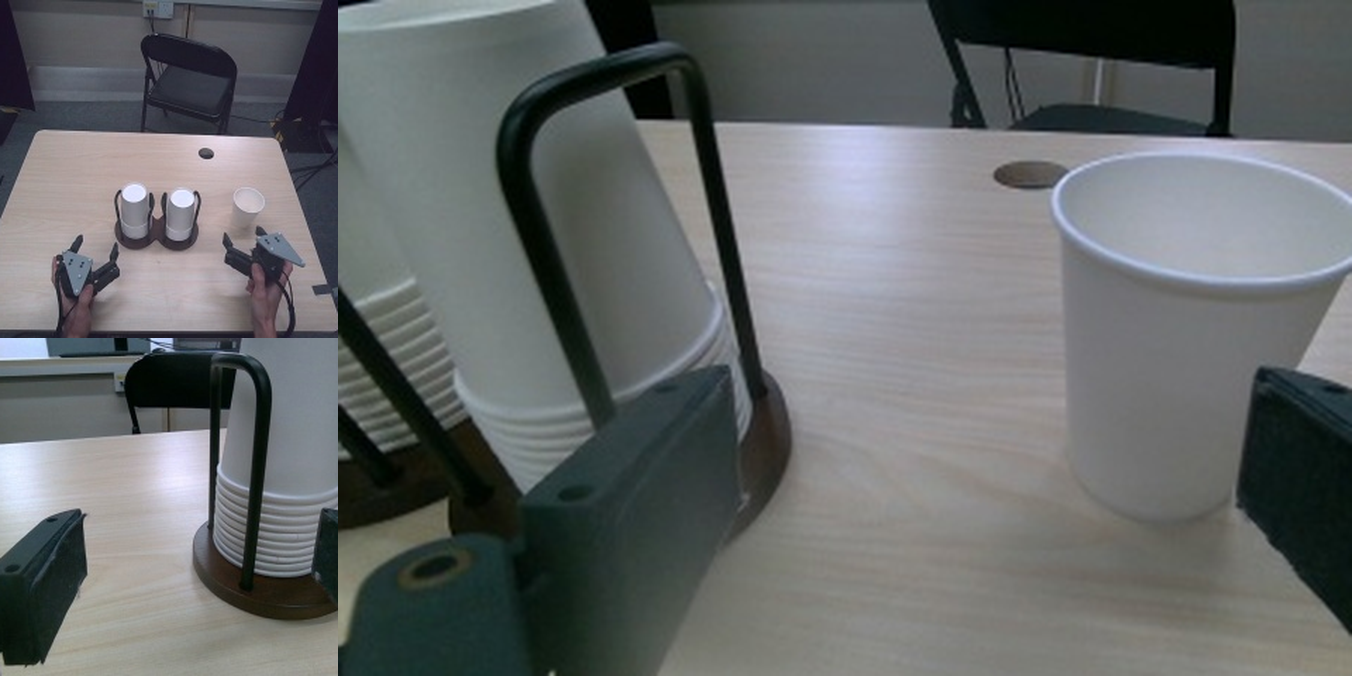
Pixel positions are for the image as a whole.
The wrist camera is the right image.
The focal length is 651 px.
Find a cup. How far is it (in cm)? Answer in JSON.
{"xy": [1201, 333], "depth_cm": 14.4}
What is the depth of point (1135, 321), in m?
0.149
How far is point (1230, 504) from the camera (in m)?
0.200
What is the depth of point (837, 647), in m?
0.169
